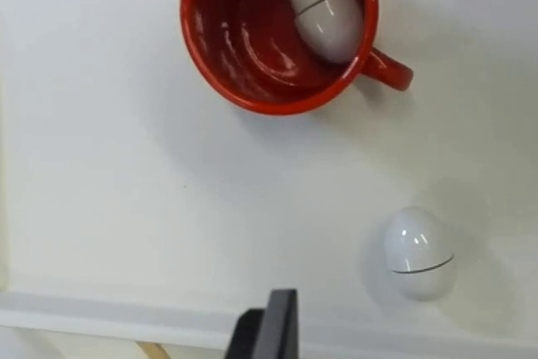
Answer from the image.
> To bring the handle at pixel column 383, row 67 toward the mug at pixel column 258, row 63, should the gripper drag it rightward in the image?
no
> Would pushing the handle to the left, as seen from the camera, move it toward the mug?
yes
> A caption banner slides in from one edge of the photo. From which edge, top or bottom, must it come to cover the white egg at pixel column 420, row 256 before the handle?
bottom
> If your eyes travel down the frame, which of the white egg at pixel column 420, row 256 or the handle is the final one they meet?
the white egg
